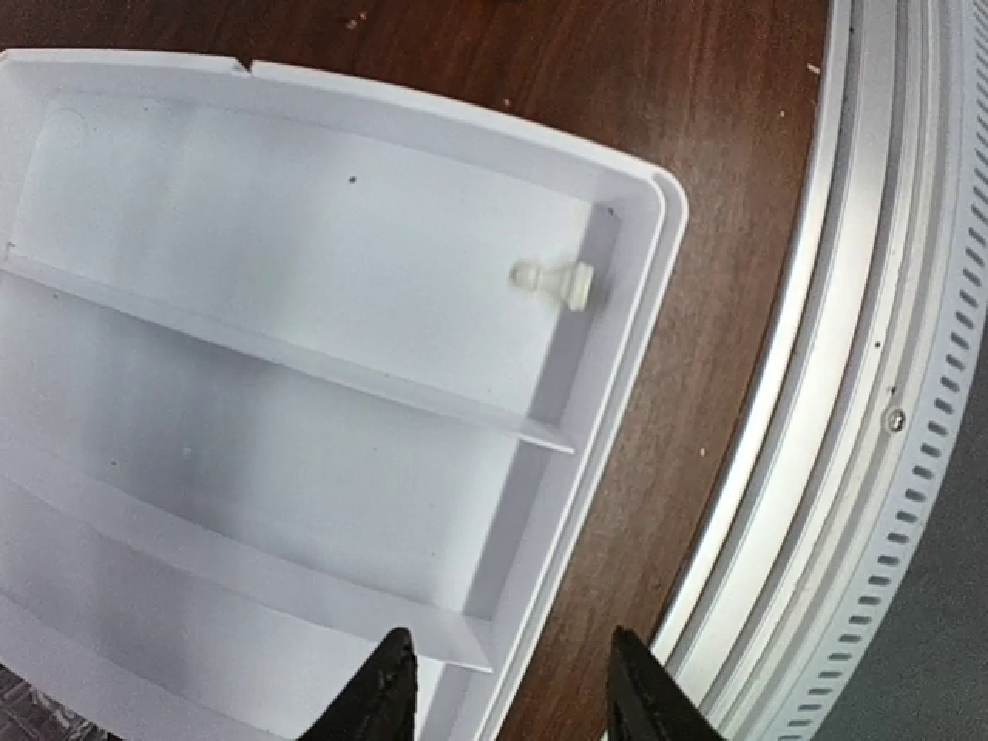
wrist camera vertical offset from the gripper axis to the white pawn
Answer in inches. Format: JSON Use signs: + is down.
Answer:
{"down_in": -1.9}
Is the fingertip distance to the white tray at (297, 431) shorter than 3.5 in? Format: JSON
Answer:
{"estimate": false}
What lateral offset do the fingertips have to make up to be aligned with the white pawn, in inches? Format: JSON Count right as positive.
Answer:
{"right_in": 0.7}
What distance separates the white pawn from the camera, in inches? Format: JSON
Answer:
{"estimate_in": 6.7}
